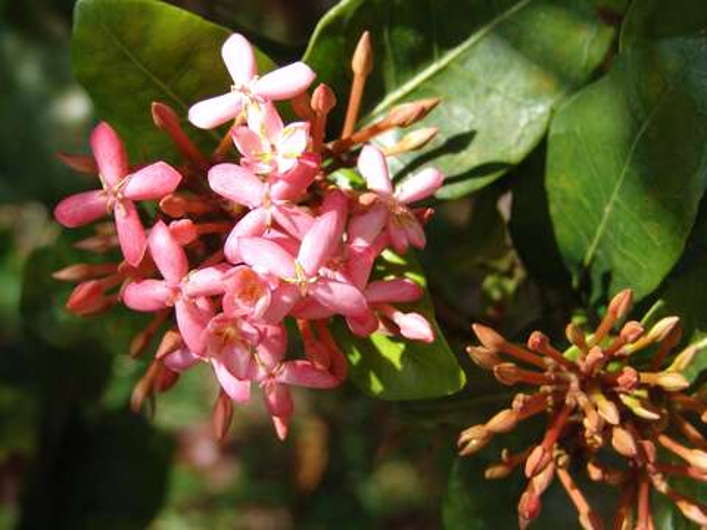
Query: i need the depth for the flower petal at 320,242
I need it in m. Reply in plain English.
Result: In camera coordinates, the flower petal at 320,242 has a depth of 0.304m.
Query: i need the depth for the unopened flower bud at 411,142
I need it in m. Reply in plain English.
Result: In camera coordinates, the unopened flower bud at 411,142 has a depth of 0.337m.
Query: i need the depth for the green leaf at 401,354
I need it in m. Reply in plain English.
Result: In camera coordinates, the green leaf at 401,354 has a depth of 0.333m.
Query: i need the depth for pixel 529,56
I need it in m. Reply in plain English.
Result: In camera coordinates, pixel 529,56 has a depth of 0.351m.
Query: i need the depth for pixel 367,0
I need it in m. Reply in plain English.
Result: In camera coordinates, pixel 367,0 has a depth of 0.344m.
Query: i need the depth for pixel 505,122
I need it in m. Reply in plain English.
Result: In camera coordinates, pixel 505,122 has a depth of 0.352m.
